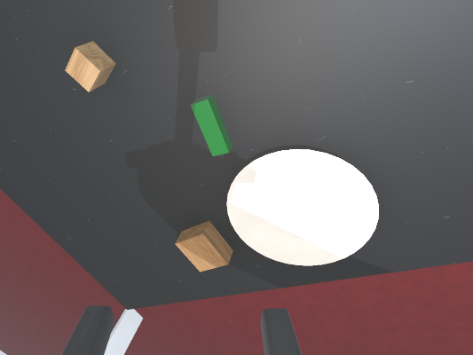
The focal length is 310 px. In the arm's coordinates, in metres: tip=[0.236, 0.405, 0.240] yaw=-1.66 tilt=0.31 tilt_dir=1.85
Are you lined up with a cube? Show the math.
Cube: at (90, 66)
Where the gripper would land: (275, 101)
Gap right in the image: about -0.192 m
Gap up in the image: about 0.024 m
Image right, in the arm's axes = (cos(yaw), sin(yaw)) = (cos(-1.66), sin(-1.66)) = (-0.089, -0.996)
Image up, in the arm's axes = (-sin(yaw), cos(yaw)) = (0.996, -0.089)
Move = gap right * image right + gap up * image up = -0.192 * (-0.089, -0.996) + 0.024 * (0.996, -0.089) = (0.041, 0.189) m
Goal = tip + move = (0.236, 0.405) + (0.041, 0.189) = (0.277, 0.594) m
Distance to move = sqrt(0.041^2 + 0.189^2) = 0.193 m
Lined up (within 0.02 m)? 0.193 >= 0.02, so no
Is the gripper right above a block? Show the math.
Block: at (211, 125)
Where the gripper would land: (275, 101)
Gap right in the image: about -0.064 m
Gap up in the image: about -0.029 m
Image right, in the arm's axes = (cos(yaw), sin(yaw)) = (cos(-1.66), sin(-1.66)) = (-0.089, -0.996)
Image up, in the arm's axes = (-sin(yaw), cos(yaw)) = (0.996, -0.089)
Move = gap right * image right + gap up * image up = -0.064 * (-0.089, -0.996) + (-0.029) * (0.996, -0.089) = (-0.023, 0.066) m
Goal = tip + move = (0.236, 0.405) + (-0.023, 0.066) = (0.213, 0.471) m
Distance to move = sqrt((-0.023)^2 + 0.066^2) = 0.070 m
Lined up (within 0.02 m)? 0.070 >= 0.02, so no
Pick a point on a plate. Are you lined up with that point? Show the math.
Plate: at (303, 207)
Where the gripper would land: (275, 101)
Gap right in the image: about 0.053 m
Gap up in the image: about -0.125 m
Image right, in the arm's axes = (cos(yaw), sin(yaw)) = (cos(-1.66), sin(-1.66)) = (-0.089, -0.996)
Image up, in the arm's axes = (-sin(yaw), cos(yaw)) = (0.996, -0.089)
Move = gap right * image right + gap up * image up = 0.053 * (-0.089, -0.996) + (-0.125) * (0.996, -0.089) = (-0.129, -0.042) m
Goal = tip + move = (0.236, 0.405) + (-0.129, -0.042) = (0.107, 0.363) m
Distance to move = sqrt((-0.129)^2 + (-0.042)^2) = 0.136 m
Lined up (within 0.02 m)? 0.136 >= 0.02, so no
